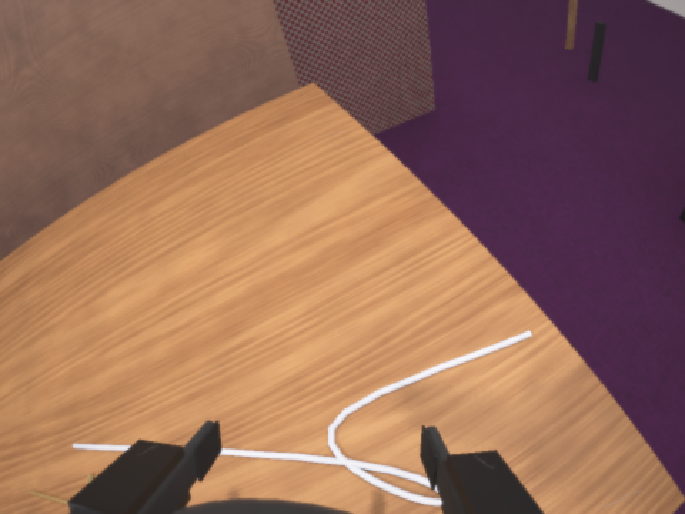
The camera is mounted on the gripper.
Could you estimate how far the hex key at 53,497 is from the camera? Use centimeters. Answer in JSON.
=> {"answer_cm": 20.2}
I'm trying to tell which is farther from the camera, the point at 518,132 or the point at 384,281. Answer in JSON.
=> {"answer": "point at 518,132"}
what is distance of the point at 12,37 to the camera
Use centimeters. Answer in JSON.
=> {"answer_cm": 34.0}
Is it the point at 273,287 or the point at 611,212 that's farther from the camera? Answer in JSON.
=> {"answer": "point at 611,212"}
